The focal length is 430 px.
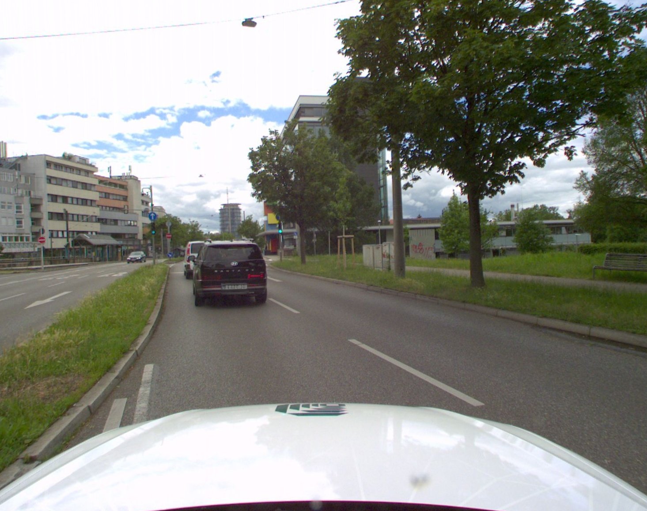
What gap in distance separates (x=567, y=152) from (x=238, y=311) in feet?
34.2

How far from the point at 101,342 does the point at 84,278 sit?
20548 millimetres

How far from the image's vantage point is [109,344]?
5.89 metres

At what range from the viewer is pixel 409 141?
515 inches

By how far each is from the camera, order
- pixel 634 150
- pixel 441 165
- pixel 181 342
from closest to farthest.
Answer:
pixel 181 342
pixel 441 165
pixel 634 150

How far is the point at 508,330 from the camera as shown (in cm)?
730

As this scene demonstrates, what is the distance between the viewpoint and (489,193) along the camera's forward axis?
11.4 m

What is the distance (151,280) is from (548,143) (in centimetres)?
1345

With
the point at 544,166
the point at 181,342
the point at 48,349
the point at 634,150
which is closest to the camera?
the point at 48,349

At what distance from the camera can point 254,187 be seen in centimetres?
2545

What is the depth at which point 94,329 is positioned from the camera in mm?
6157

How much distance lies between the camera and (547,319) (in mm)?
7722

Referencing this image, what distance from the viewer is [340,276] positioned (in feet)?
58.6

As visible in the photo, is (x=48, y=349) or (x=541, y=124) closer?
(x=48, y=349)

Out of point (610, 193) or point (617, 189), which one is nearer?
point (610, 193)

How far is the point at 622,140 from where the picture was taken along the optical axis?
126 ft

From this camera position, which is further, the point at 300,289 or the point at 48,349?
the point at 300,289

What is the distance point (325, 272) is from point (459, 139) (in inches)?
387

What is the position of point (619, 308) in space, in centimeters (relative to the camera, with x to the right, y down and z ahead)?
(523, 93, 788)

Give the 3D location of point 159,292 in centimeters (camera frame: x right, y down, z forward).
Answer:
(-495, 110, 1263)

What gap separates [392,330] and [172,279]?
15.6 m

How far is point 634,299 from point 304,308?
6748 mm

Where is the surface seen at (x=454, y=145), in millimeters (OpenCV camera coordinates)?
(3653, -3085, 12180)
